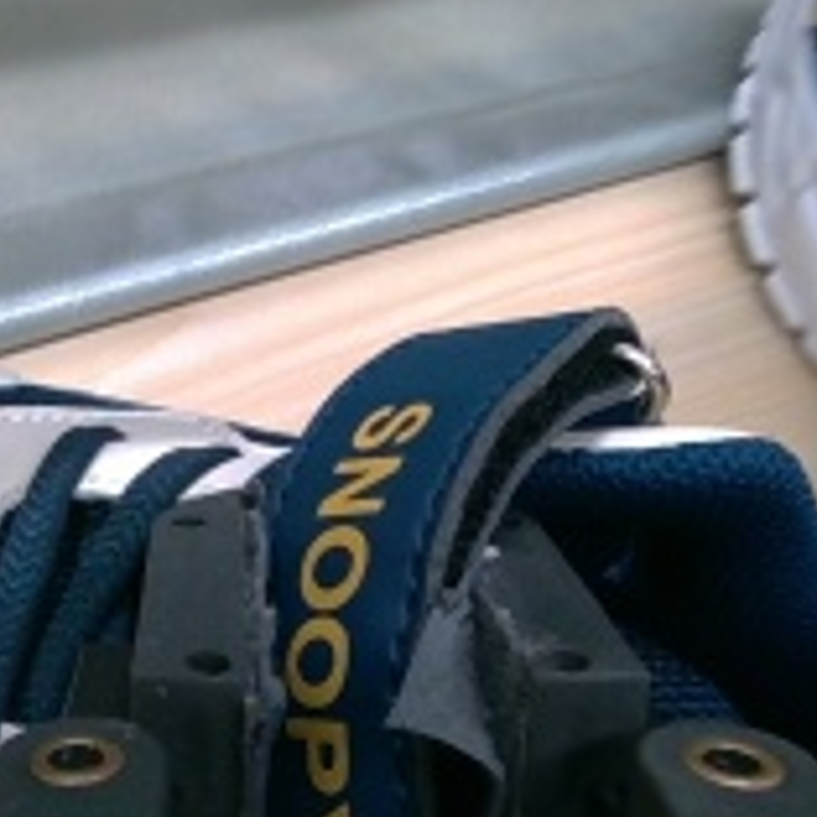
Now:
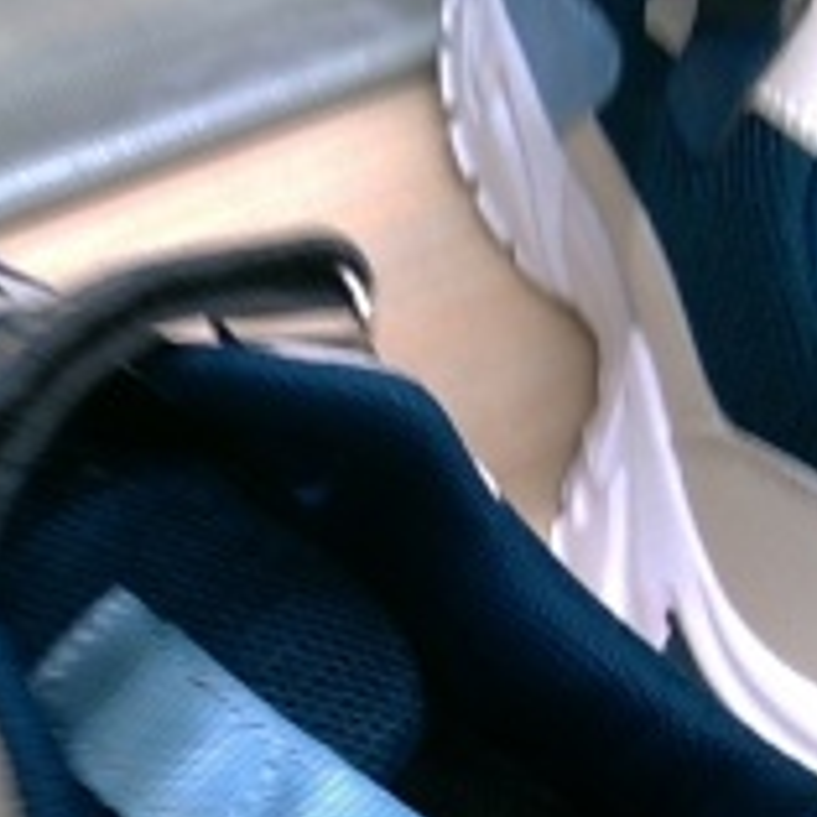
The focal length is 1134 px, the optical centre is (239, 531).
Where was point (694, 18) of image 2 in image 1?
out of view
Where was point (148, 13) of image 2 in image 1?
[452, 67]
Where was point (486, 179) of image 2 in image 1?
[785, 266]
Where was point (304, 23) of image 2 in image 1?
[598, 95]
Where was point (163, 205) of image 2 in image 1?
[471, 254]
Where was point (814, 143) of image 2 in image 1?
out of view
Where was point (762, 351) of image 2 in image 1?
out of view
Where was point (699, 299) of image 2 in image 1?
out of view
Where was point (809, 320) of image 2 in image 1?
out of view
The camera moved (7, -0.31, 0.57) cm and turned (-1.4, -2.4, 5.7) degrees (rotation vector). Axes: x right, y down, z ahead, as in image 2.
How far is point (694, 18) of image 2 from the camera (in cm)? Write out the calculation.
Same point in image 1: out of view, so can't triangulate
Depth by eye ≈ 16.1 cm
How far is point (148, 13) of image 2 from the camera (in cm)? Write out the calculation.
Same point in image 1: (452, 67)
Lens distortion: small
With the camera's turn undone = (452, 67) rotated by (1.4, 2.4, -5.7) degrees = (454, 9)
Disparity in x = 454 − 148 = 306 px
Pixels from centre = 454 − 239 = 215 px
Depth = (focal length × move right − pixels from centre × move ahead) / disparity = (1134 × 7 − 215 × 0.57) / 306 = (7938 − 122.55) / 306 = 7815.45 / 306 = 25.5 cm
